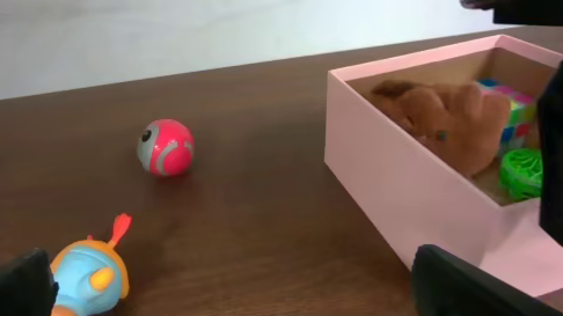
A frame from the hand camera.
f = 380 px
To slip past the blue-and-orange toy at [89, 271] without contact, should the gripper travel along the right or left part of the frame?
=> right
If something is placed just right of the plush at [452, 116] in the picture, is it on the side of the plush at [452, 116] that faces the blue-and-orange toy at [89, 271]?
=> no
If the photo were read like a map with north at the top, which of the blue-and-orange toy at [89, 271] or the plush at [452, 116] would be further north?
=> the plush
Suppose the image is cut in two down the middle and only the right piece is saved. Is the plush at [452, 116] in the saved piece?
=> yes
